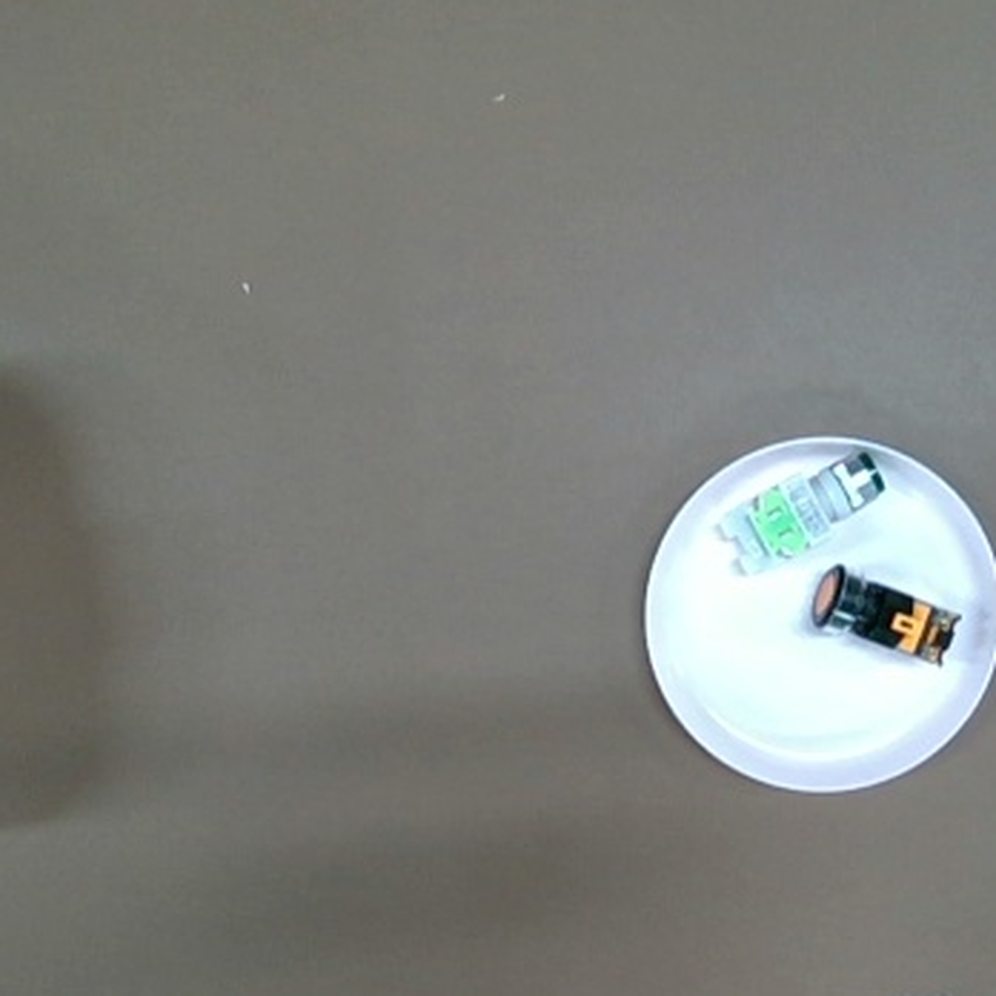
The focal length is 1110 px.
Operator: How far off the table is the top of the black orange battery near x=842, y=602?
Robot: approx. 3.8 centimeters
